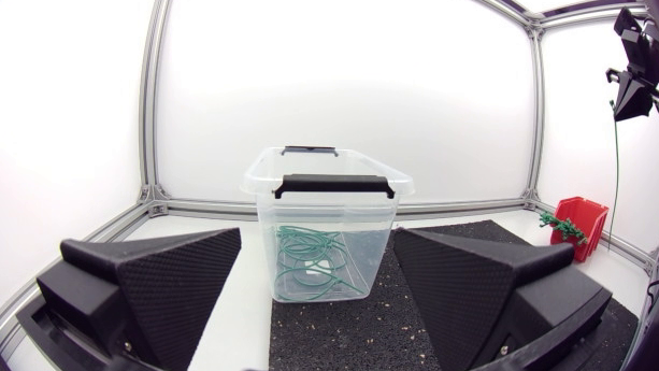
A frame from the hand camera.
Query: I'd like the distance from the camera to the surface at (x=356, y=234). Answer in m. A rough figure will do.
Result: Close to 0.27m.
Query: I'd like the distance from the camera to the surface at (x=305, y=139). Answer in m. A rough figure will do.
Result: Close to 0.61m.
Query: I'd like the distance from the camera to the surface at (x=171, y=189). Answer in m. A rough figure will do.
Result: Close to 0.58m.
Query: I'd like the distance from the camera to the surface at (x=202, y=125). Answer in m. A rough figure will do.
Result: Close to 0.55m.
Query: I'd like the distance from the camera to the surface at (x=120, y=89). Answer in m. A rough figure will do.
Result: Close to 0.38m.
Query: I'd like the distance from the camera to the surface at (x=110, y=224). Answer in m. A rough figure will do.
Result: Close to 0.36m.
